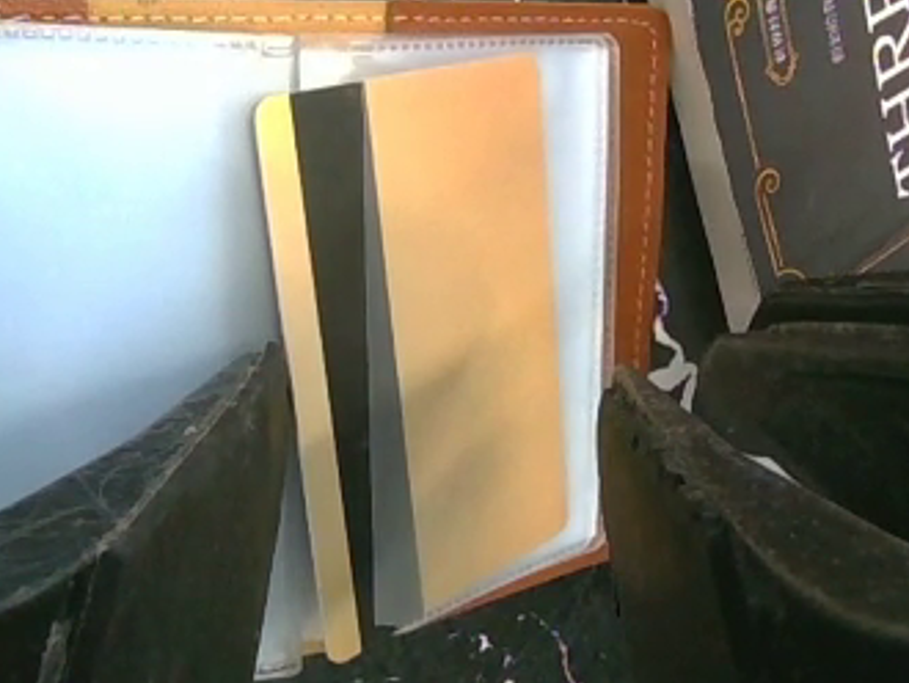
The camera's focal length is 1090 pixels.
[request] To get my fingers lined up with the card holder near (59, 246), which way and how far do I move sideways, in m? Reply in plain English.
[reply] Seen from the wrist camera, the card holder near (59, 246) is offset from the fingertips by 0.048 meters left.
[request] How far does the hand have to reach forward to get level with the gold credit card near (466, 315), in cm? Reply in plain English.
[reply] Only counting the approach direction, the gold credit card near (466, 315) is forward of the fingertip plane by 2.0 centimeters.
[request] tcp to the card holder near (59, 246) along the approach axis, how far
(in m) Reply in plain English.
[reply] The along-axis distance from the fingertips to the card holder near (59, 246) works out to 0.008 meters.
